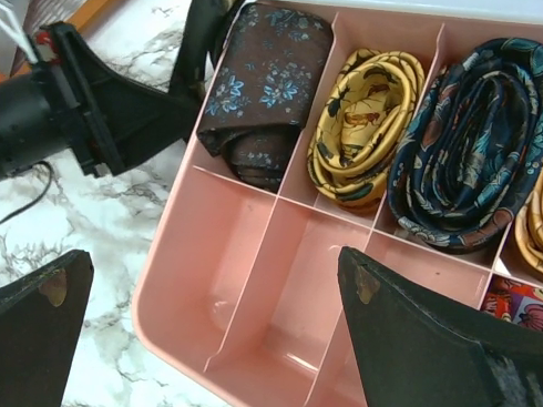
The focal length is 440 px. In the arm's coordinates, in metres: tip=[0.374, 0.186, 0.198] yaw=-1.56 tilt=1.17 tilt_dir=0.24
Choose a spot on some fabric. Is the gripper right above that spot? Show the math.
Fabric: pixel (472, 151)
Spot straight below the gripper: (343, 282)
Error right in the picture ≈ 0.088 m
Error up in the picture ≈ 0.060 m
Picture right, in the arm's axes = (cos(yaw), sin(yaw)) = (cos(-1.56), sin(-1.56)) = (0.011, -1.000)
Picture up, in the arm's axes = (-sin(yaw), cos(yaw)) = (1.000, 0.011)
Move = error right × picture right + error up × picture up = 0.088 × (0.011, -1.000) + 0.060 × (1.000, 0.011) = (0.061, -0.087) m
Target = tip + move = (0.374, 0.186) + (0.061, -0.087) = (0.435, 0.099) m
Distance to move = √(0.061² + (-0.087)²) = 0.106 m
Lined up (within 0.02 m)? 0.106 ≥ 0.02, so no
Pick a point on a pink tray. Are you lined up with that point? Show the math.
Pink tray: pixel (238, 306)
Spot straight below the gripper: (343, 282)
Error right in the picture ≈ -0.049 m
Error up in the picture ≈ -0.016 m
Picture right, in the arm's axes = (cos(yaw), sin(yaw)) = (cos(-1.56), sin(-1.56)) = (0.011, -1.000)
Picture up, in the arm's axes = (-sin(yaw), cos(yaw)) = (1.000, 0.011)
Move = error right × picture right + error up × picture up = -0.049 × (0.011, -1.000) + (-0.016) × (1.000, 0.011) = (-0.017, 0.049) m
Target = tip + move = (0.374, 0.186) + (-0.017, 0.049) = (0.357, 0.235) m
Distance to move = √((-0.017)² + 0.049²) = 0.052 m
Lined up (within 0.02 m)? 0.052 ≥ 0.02, so no
